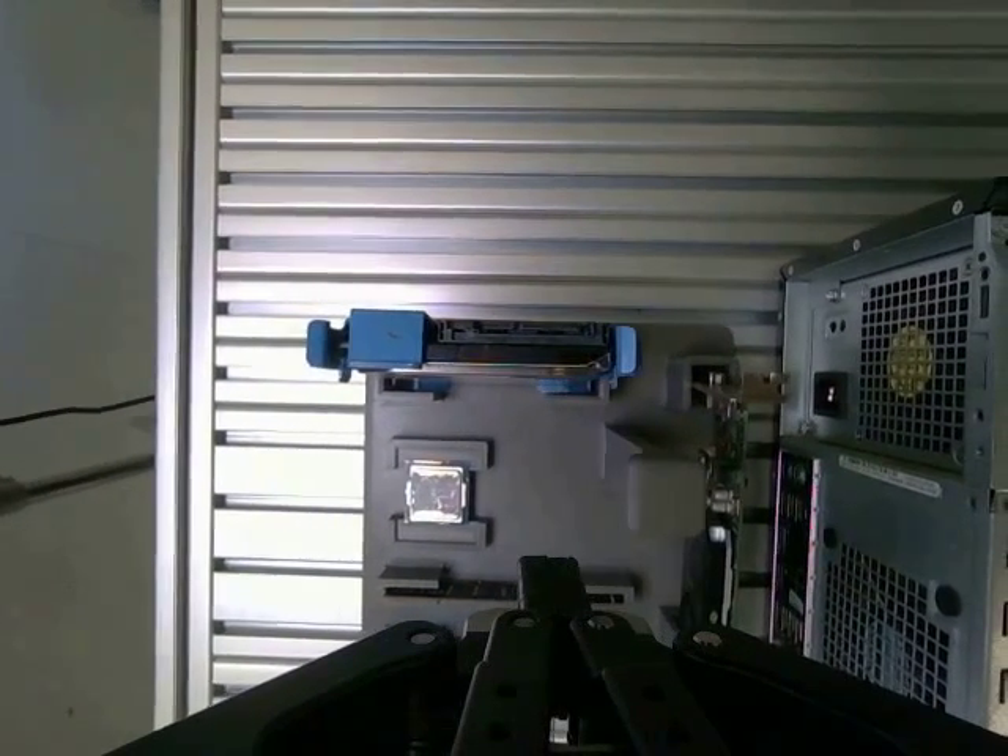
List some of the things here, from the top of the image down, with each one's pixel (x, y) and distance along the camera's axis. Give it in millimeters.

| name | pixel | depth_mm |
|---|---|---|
| silver CPU chip | [433, 493] | 358 |
| silver computer case | [890, 570] | 252 |

